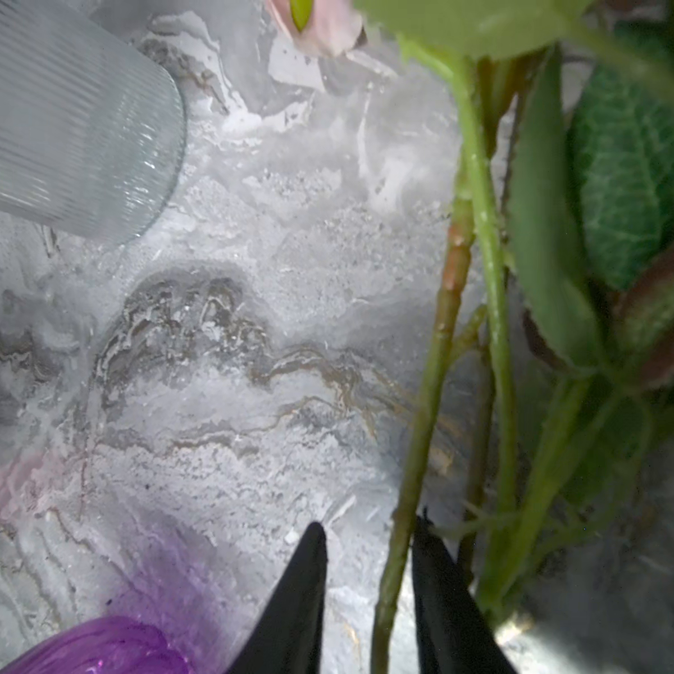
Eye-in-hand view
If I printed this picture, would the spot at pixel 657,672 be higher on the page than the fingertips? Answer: No.
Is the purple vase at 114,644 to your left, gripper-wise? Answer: Yes.
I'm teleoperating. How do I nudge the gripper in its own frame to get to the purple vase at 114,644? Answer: Left by 9.4 centimetres, down by 7.5 centimetres, forward by 1.6 centimetres.
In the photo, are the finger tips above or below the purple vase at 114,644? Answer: Above.
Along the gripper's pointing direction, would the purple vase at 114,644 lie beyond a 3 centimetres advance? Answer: No.
